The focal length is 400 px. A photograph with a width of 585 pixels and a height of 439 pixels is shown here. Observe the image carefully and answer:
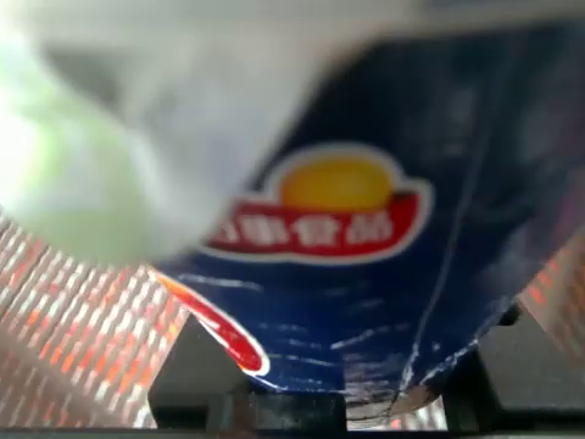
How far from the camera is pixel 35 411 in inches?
8.94

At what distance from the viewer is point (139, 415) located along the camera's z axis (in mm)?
228

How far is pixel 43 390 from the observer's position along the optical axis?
238 mm

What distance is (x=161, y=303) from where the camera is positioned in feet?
0.826

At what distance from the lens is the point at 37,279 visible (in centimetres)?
27.5

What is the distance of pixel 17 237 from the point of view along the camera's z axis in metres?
0.294
